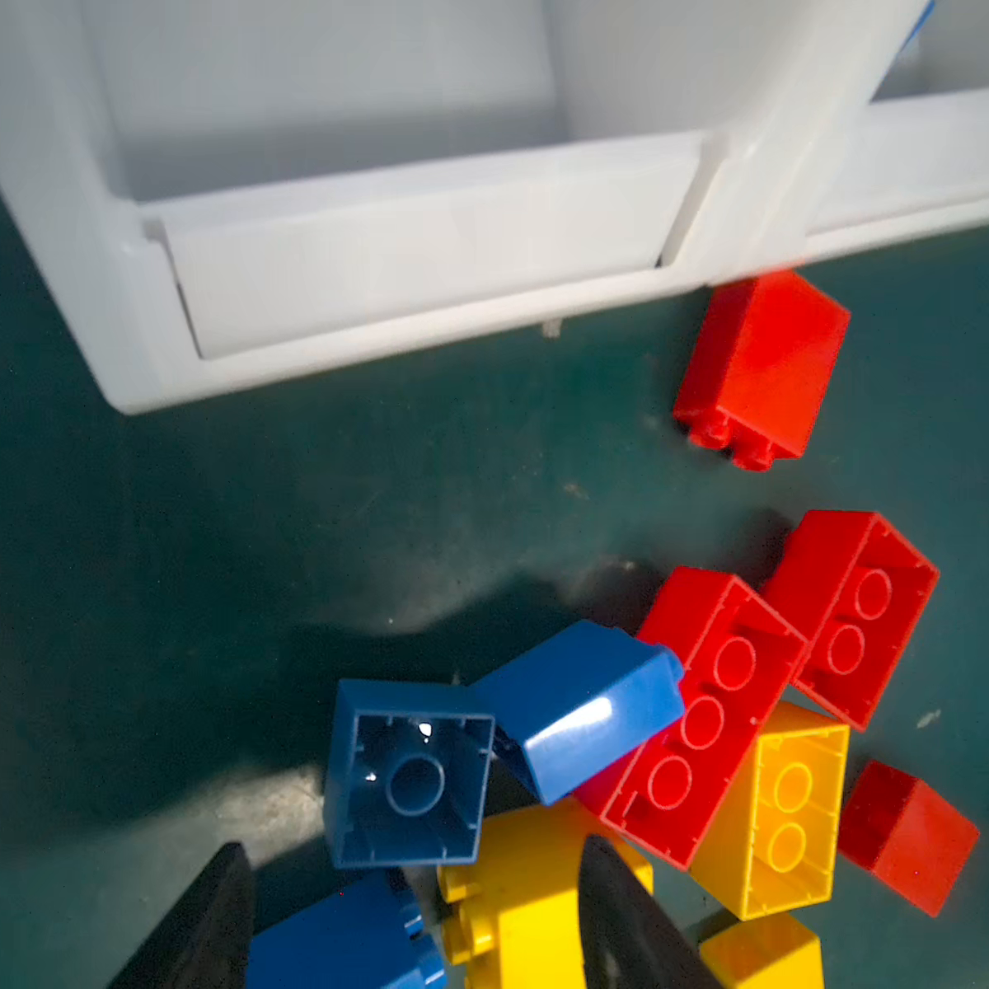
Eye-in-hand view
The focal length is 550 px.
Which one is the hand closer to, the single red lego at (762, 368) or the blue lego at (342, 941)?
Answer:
the blue lego
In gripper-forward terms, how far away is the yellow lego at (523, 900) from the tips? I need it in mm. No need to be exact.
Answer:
roughly 15 millimeters
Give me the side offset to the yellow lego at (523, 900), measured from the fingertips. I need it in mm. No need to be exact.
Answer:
right 26 millimeters
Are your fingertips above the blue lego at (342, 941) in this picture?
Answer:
yes
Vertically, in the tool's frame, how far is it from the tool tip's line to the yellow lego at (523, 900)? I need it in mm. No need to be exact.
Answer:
down 38 millimeters
